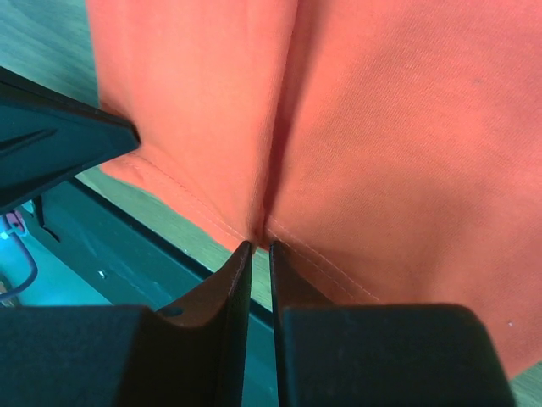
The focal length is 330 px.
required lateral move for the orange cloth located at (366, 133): Right
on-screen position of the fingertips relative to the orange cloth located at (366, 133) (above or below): Below
